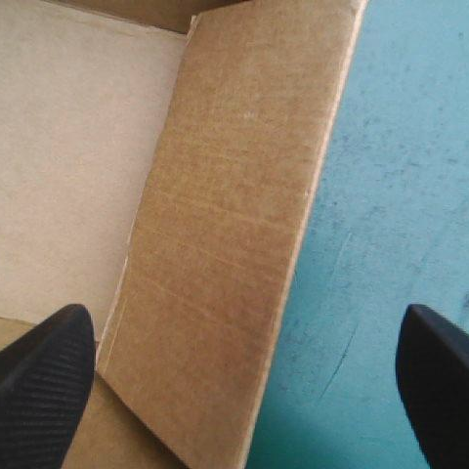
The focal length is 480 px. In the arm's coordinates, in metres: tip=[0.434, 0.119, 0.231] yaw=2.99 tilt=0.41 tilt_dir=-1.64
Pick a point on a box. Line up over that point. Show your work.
Box: pixel (75, 121)
Going straight down, the gripper lands at: (248, 281)
Error right in the picture ~ -0.098 m
Error up in the picture ~ 0.087 m
Picture right, in the arm's axes = (cos(yaw), sin(yaw)) = (cos(2.99), sin(2.99)) = (-0.989, 0.151)
Picture up, in the arm's axes = (-sin(yaw), cos(yaw)) = (-0.151, -0.989)
Move = error right * picture right + error up * picture up = -0.098 * (-0.989, 0.151) + 0.087 * (-0.151, -0.989) = (0.084, -0.101) m
Target = tip + move = (0.434, 0.119) + (0.084, -0.101) = (0.518, 0.018) m
Distance to move = sqrt(0.084**2 + (-0.101)**2) = 0.131 m
Lined up to begin with (within 0.02 m)? 0.131 >= 0.02, so no
